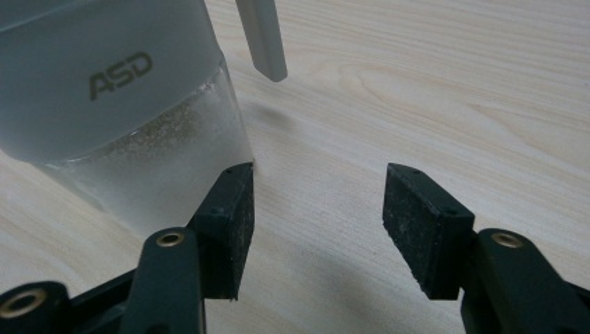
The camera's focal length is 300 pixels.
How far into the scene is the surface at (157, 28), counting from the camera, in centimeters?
7.8 cm
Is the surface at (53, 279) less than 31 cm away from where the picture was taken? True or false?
true
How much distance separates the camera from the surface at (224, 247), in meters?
0.071 m
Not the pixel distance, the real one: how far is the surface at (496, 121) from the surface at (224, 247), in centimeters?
17.0 cm
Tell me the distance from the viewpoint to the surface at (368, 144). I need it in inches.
6.6 in
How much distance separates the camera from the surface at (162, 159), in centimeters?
10.3 cm
